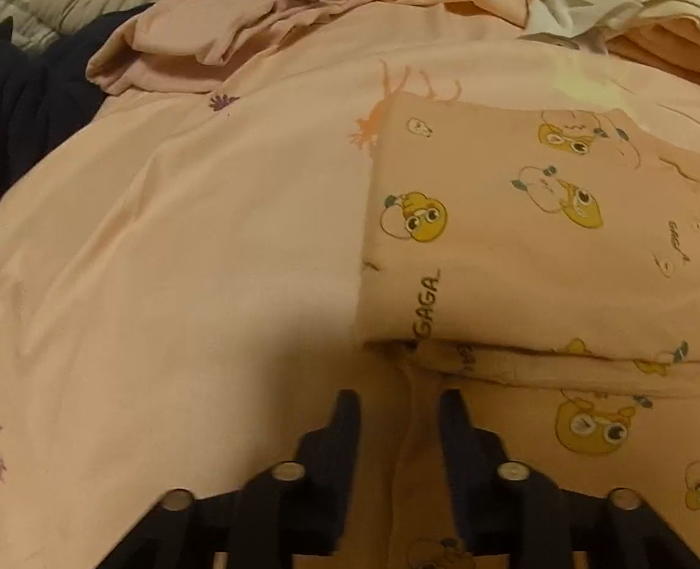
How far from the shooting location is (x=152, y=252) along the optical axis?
18.1 centimetres

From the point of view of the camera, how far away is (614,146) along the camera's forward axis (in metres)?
0.179

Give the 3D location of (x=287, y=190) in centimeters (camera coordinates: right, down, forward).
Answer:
(-3.3, -4.8, 18.8)

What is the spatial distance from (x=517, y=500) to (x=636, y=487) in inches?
3.63

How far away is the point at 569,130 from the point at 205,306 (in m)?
0.224

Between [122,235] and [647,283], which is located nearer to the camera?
[647,283]

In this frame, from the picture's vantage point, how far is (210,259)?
0.572 feet

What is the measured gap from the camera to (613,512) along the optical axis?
53mm

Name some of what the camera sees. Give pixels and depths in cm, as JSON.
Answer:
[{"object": "peach garment", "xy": [574, 265], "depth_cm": 14.5}, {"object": "pink bedsheet", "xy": [157, 283], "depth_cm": 17.2}]

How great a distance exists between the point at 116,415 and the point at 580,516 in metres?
0.181

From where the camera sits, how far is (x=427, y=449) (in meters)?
0.124

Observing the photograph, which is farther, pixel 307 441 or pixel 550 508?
pixel 307 441

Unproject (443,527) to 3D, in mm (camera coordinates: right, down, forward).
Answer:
(30, 85, 110)

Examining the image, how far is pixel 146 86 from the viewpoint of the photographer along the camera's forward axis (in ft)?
0.842

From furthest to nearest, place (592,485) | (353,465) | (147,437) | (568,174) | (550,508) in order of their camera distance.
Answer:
1. (568,174)
2. (147,437)
3. (592,485)
4. (353,465)
5. (550,508)

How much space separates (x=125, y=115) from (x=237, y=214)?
17.4cm

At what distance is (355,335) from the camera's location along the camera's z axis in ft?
0.485

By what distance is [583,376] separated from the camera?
12.6cm
